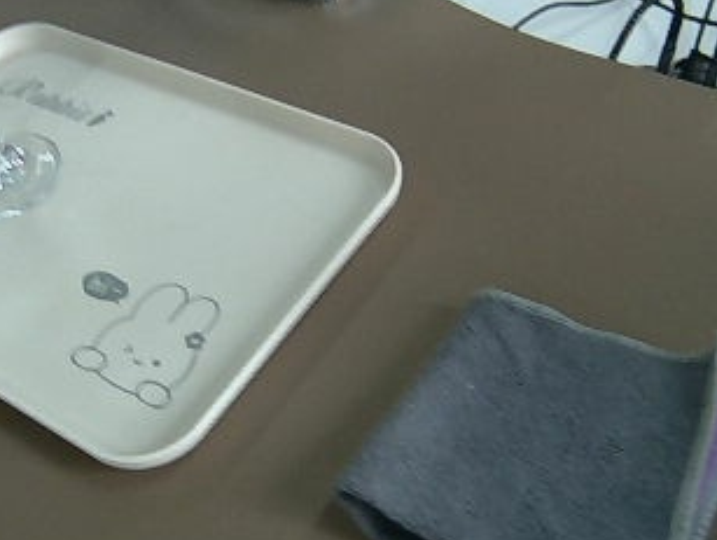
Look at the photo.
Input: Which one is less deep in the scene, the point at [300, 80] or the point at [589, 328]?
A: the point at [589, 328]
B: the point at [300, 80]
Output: A: the point at [589, 328]
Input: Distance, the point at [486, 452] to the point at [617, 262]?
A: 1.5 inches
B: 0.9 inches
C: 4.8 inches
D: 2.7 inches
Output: C: 4.8 inches
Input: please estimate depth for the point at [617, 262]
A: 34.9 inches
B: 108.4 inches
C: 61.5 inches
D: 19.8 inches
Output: D: 19.8 inches
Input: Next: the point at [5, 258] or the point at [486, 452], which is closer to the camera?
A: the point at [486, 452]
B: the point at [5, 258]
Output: A: the point at [486, 452]
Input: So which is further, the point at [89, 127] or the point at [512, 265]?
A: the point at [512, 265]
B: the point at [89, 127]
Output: B: the point at [89, 127]
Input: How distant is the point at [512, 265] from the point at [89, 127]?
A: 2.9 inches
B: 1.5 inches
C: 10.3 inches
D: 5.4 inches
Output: C: 10.3 inches
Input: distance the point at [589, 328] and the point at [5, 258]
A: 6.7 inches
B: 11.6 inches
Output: B: 11.6 inches
